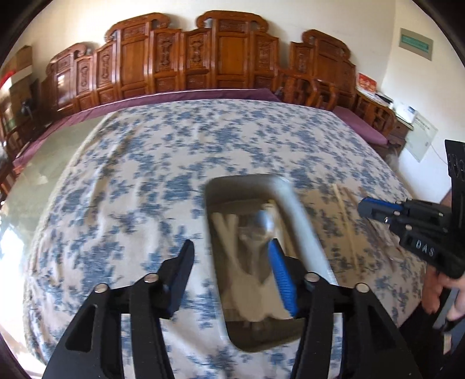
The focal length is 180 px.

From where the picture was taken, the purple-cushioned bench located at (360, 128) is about 86.4 centimeters away.
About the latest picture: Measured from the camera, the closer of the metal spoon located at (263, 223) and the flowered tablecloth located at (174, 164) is the metal spoon.
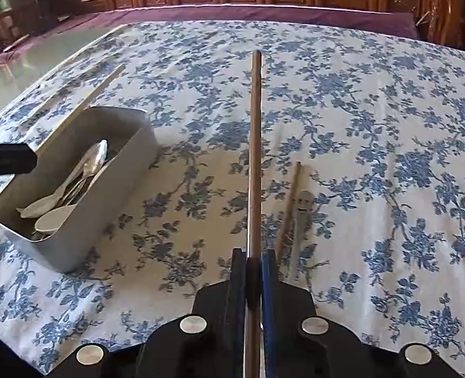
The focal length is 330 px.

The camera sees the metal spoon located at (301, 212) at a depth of 31.9 centimeters.
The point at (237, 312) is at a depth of 8.9 centimeters.
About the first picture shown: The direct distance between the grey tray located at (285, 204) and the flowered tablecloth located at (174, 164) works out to 22.1 centimeters.
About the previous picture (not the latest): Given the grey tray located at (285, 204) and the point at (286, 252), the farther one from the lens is the grey tray located at (285, 204).
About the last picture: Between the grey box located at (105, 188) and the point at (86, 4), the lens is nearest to the grey box located at (105, 188).
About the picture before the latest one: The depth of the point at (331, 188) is 32.6 centimeters.
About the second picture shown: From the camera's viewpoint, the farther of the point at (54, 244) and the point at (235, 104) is the point at (235, 104).
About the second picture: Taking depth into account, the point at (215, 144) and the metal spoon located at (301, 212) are 14.7 centimeters apart.
